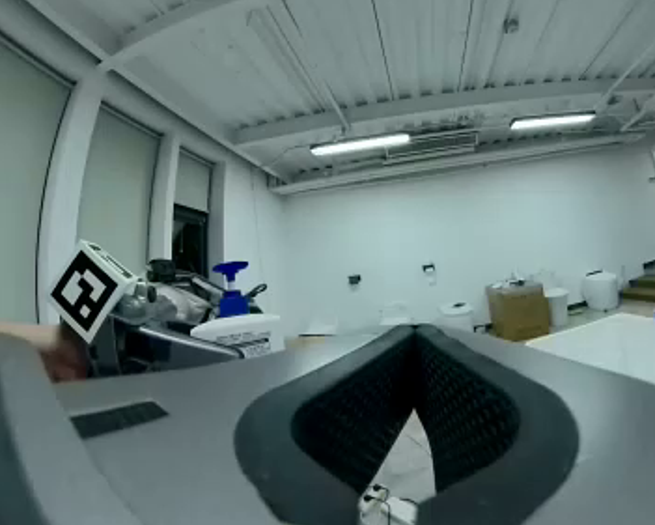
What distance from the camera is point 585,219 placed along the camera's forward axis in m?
3.274

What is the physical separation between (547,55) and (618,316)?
251.0 cm

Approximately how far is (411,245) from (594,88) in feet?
11.126

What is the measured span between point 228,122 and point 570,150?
5261 millimetres

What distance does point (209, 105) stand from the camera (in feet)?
9.263

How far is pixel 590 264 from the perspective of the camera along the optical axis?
10.684 ft

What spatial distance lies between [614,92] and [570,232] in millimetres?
2338

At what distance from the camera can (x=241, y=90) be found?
8.512 ft

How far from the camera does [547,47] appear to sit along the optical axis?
1595 mm

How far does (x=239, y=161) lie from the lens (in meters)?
3.886

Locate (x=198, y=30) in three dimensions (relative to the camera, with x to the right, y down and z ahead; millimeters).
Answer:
(-1130, -1667, 1769)

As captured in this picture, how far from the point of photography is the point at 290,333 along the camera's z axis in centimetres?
480.6

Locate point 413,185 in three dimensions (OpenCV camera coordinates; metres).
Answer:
(1.348, -1.214, 4.292)

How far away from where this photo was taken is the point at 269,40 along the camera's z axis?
6.281ft

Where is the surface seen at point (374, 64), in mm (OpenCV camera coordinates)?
(333, -1786, 2168)

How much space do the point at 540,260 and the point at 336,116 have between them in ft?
11.962

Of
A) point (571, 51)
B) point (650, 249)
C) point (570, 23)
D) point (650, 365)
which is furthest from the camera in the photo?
point (650, 249)

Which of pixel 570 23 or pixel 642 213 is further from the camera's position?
pixel 642 213

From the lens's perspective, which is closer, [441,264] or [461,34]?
[461,34]

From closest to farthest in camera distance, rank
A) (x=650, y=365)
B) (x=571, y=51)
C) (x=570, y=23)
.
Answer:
(x=650, y=365) < (x=570, y=23) < (x=571, y=51)

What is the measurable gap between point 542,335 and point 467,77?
10.597ft

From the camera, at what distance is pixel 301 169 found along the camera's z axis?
4.738 meters

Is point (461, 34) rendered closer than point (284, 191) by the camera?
Yes
